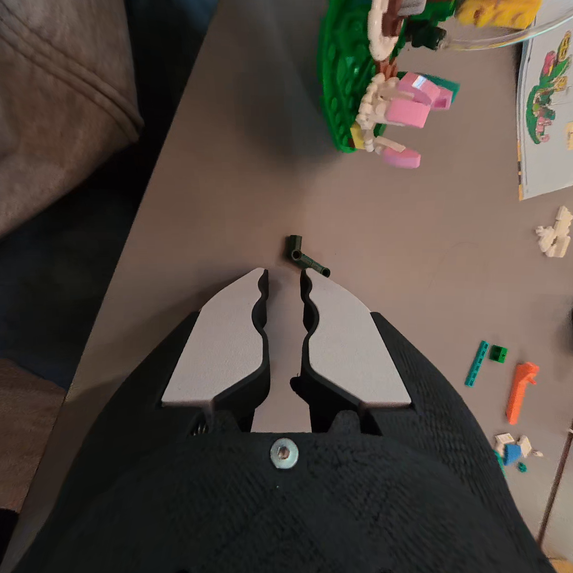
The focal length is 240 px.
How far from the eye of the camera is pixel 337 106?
0.375 feet

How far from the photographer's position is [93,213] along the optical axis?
0.224 metres

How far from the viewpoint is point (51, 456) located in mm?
118

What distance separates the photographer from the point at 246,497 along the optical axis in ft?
0.144

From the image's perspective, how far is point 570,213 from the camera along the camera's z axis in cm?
27.6

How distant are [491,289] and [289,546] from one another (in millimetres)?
292

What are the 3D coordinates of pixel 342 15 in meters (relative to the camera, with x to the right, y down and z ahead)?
(0.021, -0.103, 0.091)

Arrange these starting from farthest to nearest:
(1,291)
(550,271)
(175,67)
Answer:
(550,271) → (175,67) → (1,291)

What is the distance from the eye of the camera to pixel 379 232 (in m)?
0.182

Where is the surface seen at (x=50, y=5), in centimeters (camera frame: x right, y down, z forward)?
(-12.6, -15.0, 12.8)

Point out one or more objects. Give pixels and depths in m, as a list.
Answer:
- instruction booklet (545, 124): 0.247 m

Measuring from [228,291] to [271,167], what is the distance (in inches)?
3.35

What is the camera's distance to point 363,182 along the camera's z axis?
17.2cm

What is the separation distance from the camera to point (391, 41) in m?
0.098

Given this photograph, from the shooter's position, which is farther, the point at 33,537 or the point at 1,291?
the point at 1,291

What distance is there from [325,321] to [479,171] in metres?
0.235

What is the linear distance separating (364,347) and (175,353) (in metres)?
0.061

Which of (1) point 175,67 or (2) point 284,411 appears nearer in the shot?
(2) point 284,411
